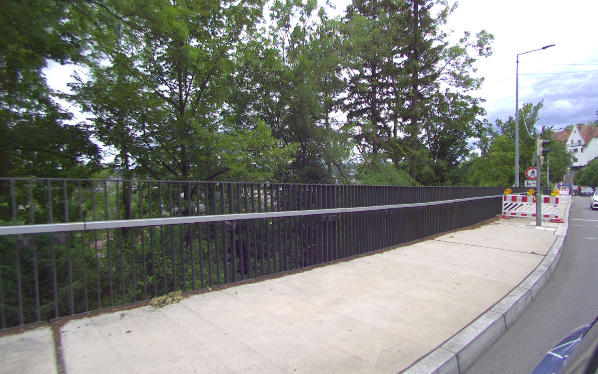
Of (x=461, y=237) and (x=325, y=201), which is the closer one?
(x=325, y=201)

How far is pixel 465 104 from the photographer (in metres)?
20.7

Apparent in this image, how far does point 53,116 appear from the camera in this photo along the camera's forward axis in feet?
40.2

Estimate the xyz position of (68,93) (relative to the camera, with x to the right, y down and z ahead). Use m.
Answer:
(-5.89, -2.30, 8.40)

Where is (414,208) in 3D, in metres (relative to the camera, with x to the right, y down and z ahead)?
(2.80, 0.49, 8.25)

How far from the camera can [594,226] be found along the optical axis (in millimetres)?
12909

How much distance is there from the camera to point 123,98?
673cm

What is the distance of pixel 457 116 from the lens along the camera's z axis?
62.3ft

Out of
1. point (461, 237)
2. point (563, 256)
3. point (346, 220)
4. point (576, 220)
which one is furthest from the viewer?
point (576, 220)

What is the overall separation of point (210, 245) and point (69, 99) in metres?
6.22

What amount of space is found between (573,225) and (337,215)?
12507 millimetres

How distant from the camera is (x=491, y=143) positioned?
3327 cm

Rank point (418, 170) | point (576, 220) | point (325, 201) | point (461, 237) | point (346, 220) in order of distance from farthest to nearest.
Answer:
1. point (418, 170)
2. point (576, 220)
3. point (461, 237)
4. point (346, 220)
5. point (325, 201)

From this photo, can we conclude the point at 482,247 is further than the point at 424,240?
No

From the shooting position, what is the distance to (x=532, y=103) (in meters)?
31.8

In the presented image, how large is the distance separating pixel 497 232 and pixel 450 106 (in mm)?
12853

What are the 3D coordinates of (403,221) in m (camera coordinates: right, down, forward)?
(2.39, 0.75, 7.76)

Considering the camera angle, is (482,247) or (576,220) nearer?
(482,247)

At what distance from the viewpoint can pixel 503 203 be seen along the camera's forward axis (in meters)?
17.5

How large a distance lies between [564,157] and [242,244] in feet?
296

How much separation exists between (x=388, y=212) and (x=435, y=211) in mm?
2682

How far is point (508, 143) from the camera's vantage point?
31.5 m

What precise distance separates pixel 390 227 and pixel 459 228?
4.49 m
